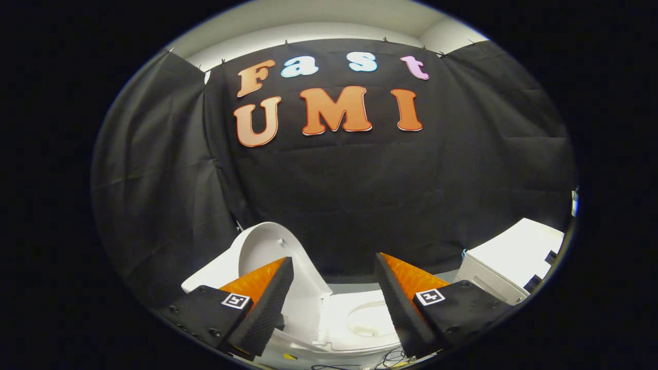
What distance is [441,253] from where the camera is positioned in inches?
39.15

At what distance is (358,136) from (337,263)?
3.147 ft

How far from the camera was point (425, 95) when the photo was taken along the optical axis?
0.871 meters

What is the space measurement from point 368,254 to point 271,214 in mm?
709

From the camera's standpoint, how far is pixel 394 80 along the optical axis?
0.852 m

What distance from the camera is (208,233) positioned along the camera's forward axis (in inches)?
30.39

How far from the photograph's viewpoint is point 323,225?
101.4 centimetres

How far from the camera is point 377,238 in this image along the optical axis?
1.007 metres

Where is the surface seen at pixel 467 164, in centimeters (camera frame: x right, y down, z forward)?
(92.6, -21.7, 88.3)

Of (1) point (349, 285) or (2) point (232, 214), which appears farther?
(1) point (349, 285)

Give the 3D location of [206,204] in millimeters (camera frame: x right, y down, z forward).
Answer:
(-756, 88, 797)

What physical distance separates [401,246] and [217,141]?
1.464m

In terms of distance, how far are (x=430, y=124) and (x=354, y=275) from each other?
1.327 meters

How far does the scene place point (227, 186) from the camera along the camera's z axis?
3.120 feet

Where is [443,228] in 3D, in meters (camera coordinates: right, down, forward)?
(0.764, 0.289, 0.962)

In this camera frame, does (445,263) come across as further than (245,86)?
Yes

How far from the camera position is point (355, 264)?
3.522 feet

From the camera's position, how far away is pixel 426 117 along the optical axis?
888 millimetres

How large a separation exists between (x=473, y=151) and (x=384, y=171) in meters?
0.744

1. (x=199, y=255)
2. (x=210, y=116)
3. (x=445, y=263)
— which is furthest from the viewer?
(x=445, y=263)

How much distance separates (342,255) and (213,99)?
155.2 cm

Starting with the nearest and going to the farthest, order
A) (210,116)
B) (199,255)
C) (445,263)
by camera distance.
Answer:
(199,255) < (210,116) < (445,263)

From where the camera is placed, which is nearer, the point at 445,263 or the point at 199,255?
the point at 199,255
